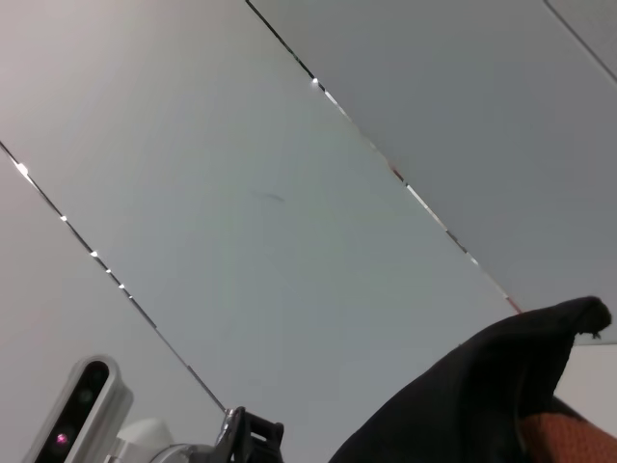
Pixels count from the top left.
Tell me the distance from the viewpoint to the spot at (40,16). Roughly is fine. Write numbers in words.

Eighty-one centimetres.

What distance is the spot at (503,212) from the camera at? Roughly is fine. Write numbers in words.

Seventy-eight centimetres.

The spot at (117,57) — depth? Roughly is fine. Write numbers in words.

Eighty-two centimetres.

